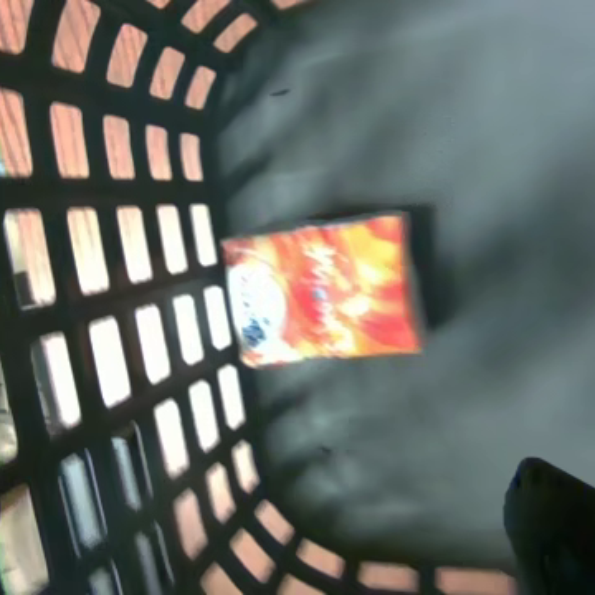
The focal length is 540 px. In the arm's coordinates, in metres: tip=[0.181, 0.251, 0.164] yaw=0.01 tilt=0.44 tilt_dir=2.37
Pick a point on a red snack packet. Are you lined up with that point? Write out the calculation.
Red snack packet: at (321, 298)
Where the gripper would land: (343, 342)
Gap right in the picture ≈ -0.010 m
Gap up in the picture ≈ 0.017 m
Picture right, in the arm's axes = (cos(yaw), sin(yaw)) = (cos(0.01), sin(0.01)) = (1.000, 0.010)
Picture up, in the arm's axes = (-sin(yaw), cos(yaw)) = (-0.010, 1.000)
Move = gap right × picture right + gap up × picture up = -0.010 × (1.000, 0.010) + 0.017 × (-0.010, 1.000) = (-0.010, 0.017) m
New position = tip + move = (0.181, 0.251) + (-0.010, 0.017) = (0.171, 0.268) m
Distance to move = √((-0.010)² + 0.017²) = 0.01972 m
Lined up (within 0.02 m)? 0.01972 < 0.02, so yes
